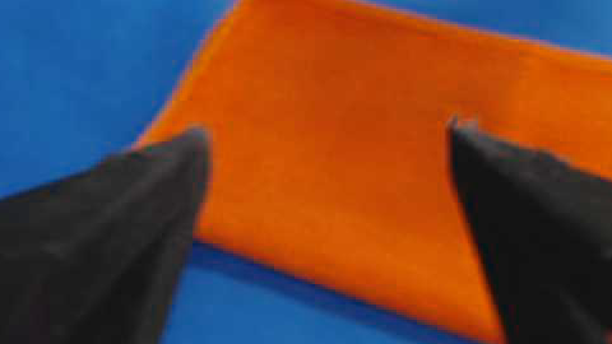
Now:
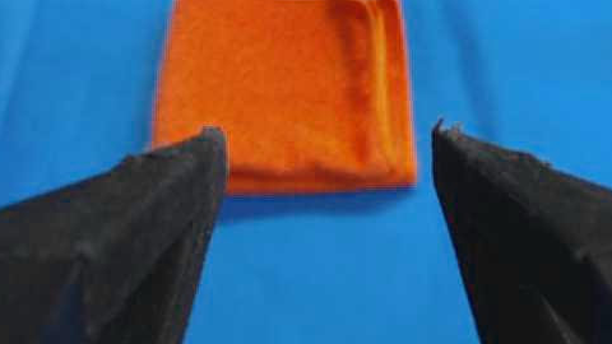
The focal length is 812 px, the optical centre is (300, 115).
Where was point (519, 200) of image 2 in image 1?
on the gripper
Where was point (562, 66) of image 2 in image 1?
out of view
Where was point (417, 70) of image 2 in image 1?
out of view
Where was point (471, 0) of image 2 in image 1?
out of view
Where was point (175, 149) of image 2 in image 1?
on the gripper
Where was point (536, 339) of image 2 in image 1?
on the gripper
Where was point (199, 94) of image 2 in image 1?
hidden
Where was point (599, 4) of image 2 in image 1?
out of view
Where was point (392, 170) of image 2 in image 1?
out of view
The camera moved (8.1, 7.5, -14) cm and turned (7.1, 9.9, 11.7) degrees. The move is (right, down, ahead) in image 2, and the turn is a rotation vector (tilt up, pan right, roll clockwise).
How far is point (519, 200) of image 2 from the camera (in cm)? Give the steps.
Same point in image 1: it moves with the camera, so can't triangulate
Depth ~ 11.1 cm
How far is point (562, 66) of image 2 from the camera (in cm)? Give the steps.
Same point in image 1: out of view, so can't triangulate
Depth ~ 47.9 cm
